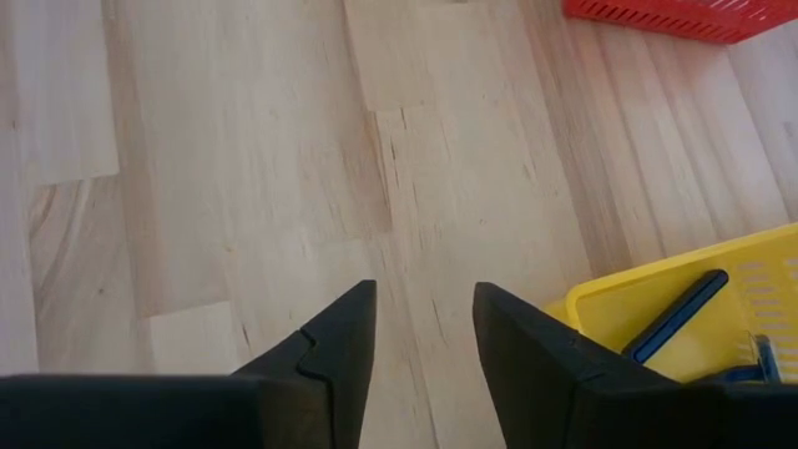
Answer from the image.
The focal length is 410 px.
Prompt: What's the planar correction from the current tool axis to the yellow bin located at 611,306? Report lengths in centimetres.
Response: 11.2 cm right, 6.7 cm down.

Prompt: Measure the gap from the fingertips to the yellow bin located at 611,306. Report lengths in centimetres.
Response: 16.6 cm.

